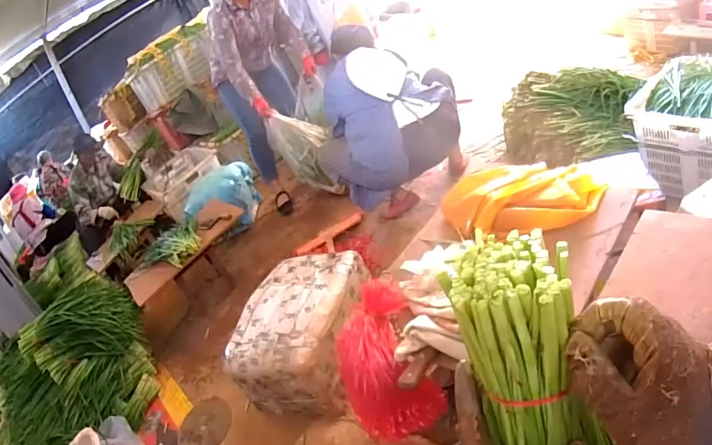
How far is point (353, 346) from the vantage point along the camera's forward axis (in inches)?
36.42

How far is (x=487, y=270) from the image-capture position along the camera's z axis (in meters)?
0.289

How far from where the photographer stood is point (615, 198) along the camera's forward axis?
3.222 ft

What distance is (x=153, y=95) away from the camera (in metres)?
3.096

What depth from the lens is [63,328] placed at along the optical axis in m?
1.702

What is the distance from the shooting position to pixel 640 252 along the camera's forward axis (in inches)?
30.96

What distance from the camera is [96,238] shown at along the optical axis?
298.0 centimetres

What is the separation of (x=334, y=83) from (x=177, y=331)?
1.274 metres

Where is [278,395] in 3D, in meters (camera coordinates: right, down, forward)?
(-0.240, 0.480, 1.310)

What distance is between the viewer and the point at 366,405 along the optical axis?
0.914 meters

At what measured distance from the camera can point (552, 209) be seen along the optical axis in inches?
37.64

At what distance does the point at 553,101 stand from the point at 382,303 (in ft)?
3.952

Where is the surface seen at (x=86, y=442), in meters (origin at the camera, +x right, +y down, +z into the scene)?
(-0.859, 0.588, 1.176)

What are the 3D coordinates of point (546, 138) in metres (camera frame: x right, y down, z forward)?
(0.686, -0.328, 1.672)
